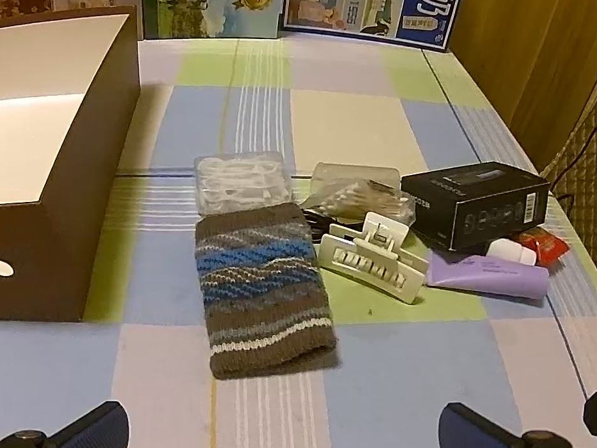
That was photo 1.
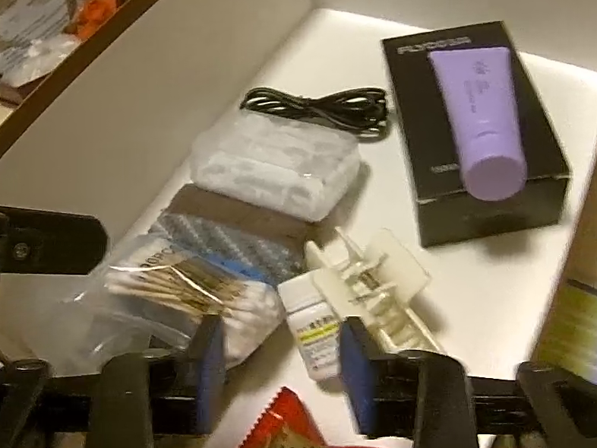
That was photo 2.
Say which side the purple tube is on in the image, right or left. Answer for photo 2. right
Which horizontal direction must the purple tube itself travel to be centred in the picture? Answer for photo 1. left
